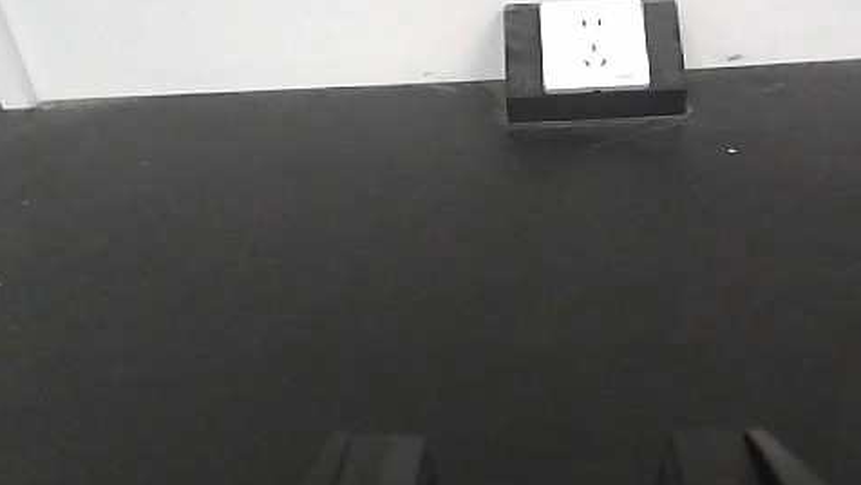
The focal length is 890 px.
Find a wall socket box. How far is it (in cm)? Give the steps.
Pixel: (585, 58)
Opposite edges: (506, 64), (683, 54)
Span in pixels = √((683 − 506)² + (64 − 54)²) = 177 px
Actual span ≈ 14.6 cm
Distance = focal length × actual span / span in pixels = 890 × 14.6 / 177 = 73.4 cm
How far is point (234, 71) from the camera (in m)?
0.803
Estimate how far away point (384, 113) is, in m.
0.764
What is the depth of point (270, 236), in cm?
61.8
